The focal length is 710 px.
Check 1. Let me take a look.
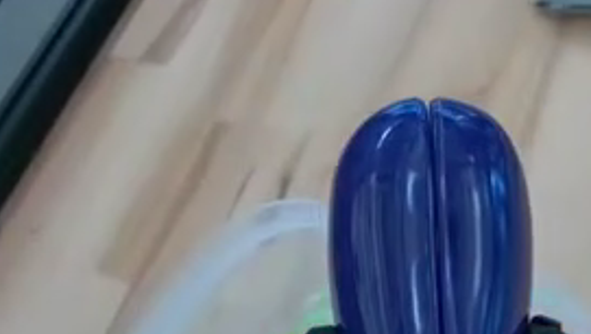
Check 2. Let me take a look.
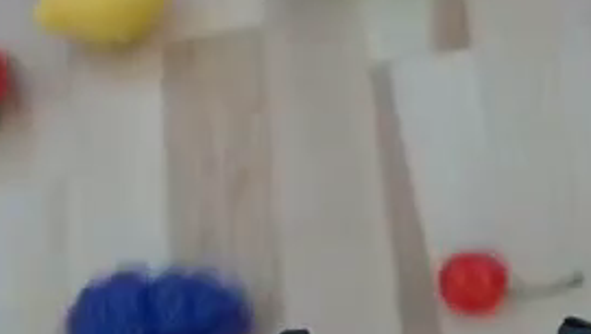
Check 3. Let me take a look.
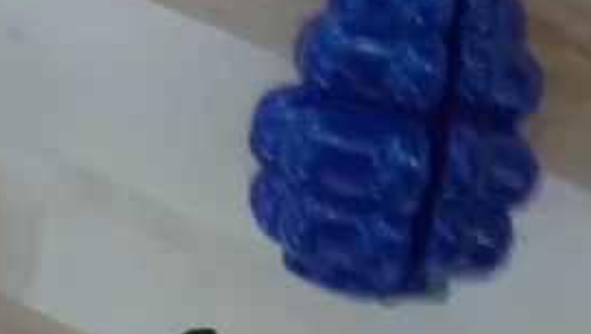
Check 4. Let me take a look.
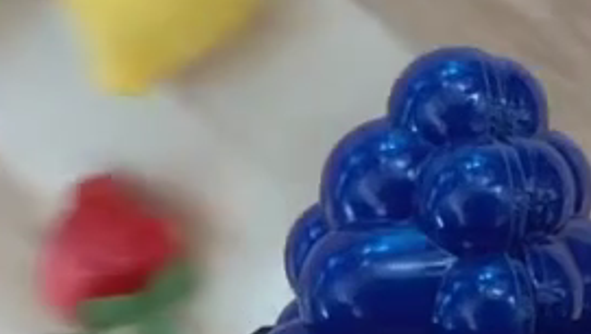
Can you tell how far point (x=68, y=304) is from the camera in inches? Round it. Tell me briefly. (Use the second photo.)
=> Roughly 12 inches.
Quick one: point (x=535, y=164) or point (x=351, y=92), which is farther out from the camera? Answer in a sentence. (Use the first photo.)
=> Point (x=351, y=92) is farther.
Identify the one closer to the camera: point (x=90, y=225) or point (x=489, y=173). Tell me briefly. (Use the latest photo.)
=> Should be point (x=489, y=173).
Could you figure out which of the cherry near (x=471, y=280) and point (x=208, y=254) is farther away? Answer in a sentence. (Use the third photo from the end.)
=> Point (x=208, y=254) is deeper.
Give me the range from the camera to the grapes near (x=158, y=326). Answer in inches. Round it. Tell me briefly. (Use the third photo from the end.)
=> About 10 inches.
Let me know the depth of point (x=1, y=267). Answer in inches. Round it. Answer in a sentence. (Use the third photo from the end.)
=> Point (x=1, y=267) sits about 12 inches away.
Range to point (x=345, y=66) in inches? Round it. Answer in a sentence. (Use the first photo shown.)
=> It's 14 inches away.
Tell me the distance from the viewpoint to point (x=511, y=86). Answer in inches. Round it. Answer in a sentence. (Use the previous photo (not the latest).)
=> Its depth is about 4 inches.
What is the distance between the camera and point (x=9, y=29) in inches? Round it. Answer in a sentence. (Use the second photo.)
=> It's 14 inches away.
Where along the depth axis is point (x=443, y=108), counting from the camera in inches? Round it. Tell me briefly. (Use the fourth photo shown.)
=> Close to 3 inches.
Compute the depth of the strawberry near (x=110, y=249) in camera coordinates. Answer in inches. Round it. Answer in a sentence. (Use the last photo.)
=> Its depth is about 6 inches.
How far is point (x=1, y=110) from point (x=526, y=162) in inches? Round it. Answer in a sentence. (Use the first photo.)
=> I'd say 11 inches.
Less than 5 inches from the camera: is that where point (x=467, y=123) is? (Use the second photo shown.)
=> No
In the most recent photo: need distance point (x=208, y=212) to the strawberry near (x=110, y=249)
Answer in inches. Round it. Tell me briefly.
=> Estimated: 1 inch.
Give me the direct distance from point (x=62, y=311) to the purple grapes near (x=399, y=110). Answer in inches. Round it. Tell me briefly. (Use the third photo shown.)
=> About 5 inches, straight-line.
